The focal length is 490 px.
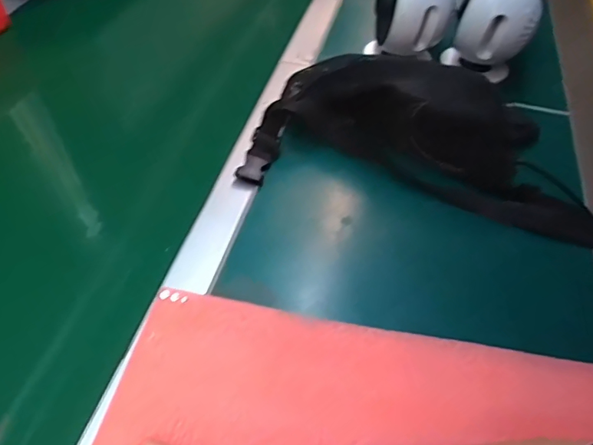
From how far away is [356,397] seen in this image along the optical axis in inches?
14.20

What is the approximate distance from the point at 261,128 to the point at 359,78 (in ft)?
0.398

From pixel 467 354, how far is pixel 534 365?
52 millimetres

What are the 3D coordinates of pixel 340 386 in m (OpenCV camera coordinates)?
(0.033, 0.123, 0.364)

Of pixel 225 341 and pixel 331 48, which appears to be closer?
pixel 225 341

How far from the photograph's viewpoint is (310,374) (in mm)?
365

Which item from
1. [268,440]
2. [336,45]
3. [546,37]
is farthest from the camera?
[336,45]

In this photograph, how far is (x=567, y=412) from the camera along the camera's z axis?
35.9 cm

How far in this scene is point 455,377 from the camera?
0.374 meters

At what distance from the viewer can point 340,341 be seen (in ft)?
1.258

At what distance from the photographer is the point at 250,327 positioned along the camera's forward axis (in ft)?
1.267

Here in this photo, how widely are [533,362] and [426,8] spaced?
43.3 centimetres

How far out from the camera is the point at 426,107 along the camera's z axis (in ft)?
1.692

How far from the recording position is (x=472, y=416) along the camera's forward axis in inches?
14.11

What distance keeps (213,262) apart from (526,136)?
407 mm

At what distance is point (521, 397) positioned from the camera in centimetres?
36.6

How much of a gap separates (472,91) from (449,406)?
309mm

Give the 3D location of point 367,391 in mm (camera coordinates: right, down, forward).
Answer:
(54, 128, 365)

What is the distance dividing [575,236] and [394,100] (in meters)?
0.232

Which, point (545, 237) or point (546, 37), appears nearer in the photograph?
point (545, 237)

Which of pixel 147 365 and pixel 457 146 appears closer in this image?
pixel 147 365

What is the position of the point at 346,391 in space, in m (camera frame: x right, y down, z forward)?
(0.037, 0.126, 0.362)

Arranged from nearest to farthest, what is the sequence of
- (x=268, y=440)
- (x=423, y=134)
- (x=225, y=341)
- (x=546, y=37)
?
(x=268, y=440) < (x=225, y=341) < (x=423, y=134) < (x=546, y=37)
